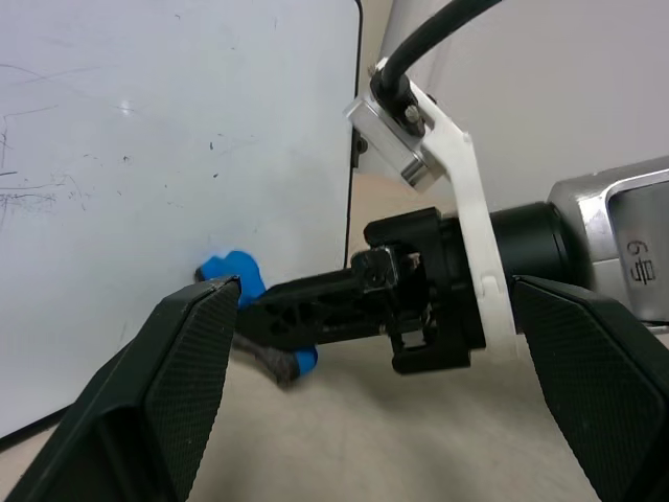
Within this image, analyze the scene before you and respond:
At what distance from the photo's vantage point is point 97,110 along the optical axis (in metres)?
0.145

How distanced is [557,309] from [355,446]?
129mm

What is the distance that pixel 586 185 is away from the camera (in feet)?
0.432

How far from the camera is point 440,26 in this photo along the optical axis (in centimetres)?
10.4

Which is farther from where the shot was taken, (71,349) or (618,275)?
(71,349)

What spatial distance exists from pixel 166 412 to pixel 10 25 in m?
0.128

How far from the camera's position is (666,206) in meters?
0.120

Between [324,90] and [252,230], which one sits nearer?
[252,230]

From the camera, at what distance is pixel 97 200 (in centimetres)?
15.2

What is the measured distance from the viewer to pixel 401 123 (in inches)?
5.36

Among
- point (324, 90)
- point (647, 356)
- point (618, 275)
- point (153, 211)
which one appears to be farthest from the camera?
point (324, 90)

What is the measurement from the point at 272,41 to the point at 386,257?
0.499ft

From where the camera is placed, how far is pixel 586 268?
0.426 feet

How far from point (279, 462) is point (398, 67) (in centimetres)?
15.2

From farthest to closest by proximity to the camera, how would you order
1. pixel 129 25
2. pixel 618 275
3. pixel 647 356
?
pixel 129 25
pixel 618 275
pixel 647 356

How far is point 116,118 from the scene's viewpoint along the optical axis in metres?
0.152

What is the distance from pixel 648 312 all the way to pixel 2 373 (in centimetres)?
20.8

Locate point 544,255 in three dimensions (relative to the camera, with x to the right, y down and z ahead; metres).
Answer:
(0.069, 0.001, 0.135)

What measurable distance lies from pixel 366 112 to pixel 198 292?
9.0 cm

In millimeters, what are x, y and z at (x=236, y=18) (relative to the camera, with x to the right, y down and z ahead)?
(-46, -110, 191)

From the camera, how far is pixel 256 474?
6.25 inches

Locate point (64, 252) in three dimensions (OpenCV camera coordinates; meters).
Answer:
(-0.096, 0.000, 0.145)

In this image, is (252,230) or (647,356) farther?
(252,230)
